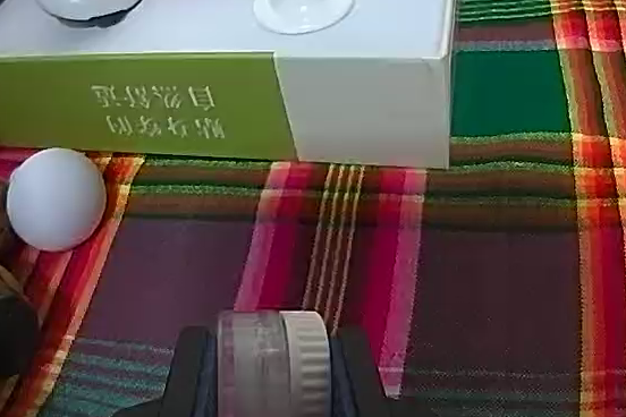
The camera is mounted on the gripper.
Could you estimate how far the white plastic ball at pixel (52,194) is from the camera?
16.1 cm
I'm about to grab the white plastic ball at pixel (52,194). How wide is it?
2.5 cm
